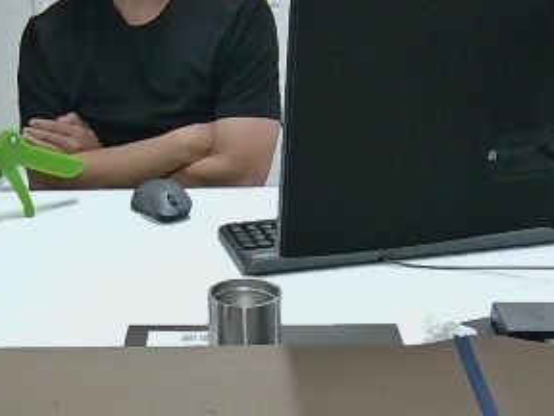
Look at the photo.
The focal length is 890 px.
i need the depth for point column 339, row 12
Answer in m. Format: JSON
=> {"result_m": 0.645}
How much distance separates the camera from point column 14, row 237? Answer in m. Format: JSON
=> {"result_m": 1.128}
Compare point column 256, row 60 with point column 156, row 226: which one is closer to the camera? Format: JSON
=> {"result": "point column 156, row 226"}
